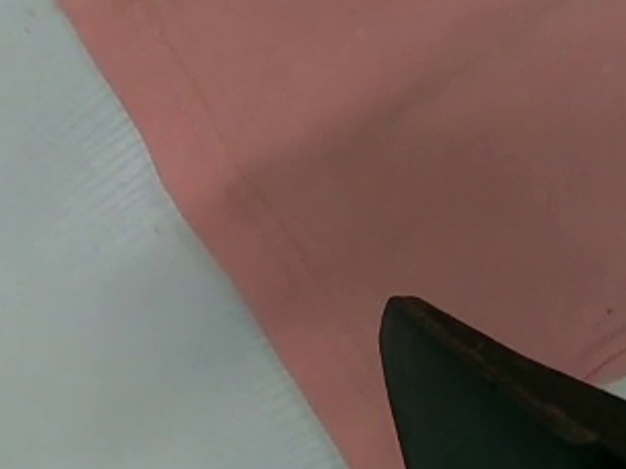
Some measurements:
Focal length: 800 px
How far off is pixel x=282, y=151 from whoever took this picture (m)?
0.248 m

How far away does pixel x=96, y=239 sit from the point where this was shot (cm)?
26.3 cm

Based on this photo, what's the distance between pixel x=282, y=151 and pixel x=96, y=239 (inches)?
2.8 in

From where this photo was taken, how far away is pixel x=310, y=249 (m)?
0.253 m

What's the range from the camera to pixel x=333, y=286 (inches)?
10.0 in

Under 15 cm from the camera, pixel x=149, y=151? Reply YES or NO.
NO

